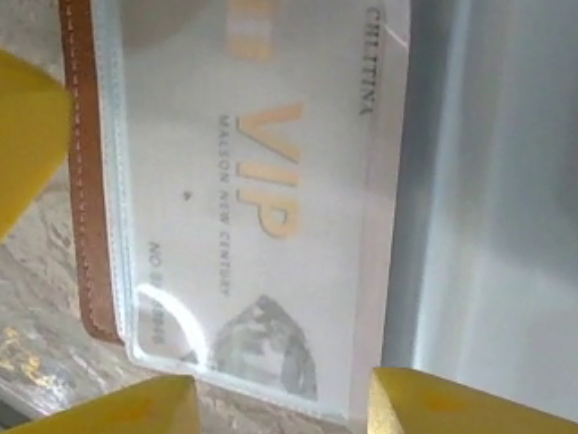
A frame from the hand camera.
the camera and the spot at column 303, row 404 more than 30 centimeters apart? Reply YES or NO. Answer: NO
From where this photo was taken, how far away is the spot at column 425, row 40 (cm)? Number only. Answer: 10.8
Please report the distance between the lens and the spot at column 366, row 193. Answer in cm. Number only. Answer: 12.3
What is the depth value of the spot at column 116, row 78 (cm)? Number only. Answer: 13.4
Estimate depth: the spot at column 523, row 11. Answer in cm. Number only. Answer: 10.0
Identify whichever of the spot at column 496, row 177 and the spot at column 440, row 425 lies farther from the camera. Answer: spot at column 496, row 177
